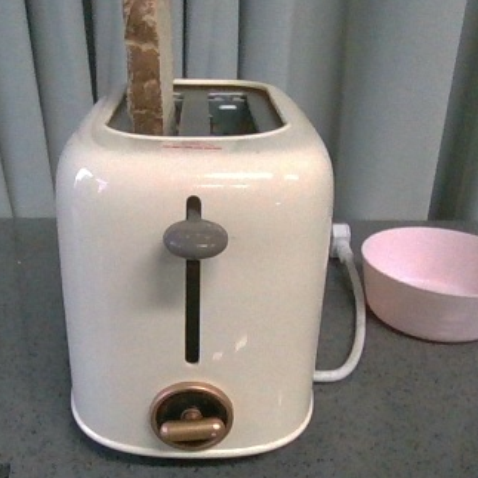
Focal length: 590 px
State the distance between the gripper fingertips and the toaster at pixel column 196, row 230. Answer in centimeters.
Around 12.9 centimeters, I'd say.
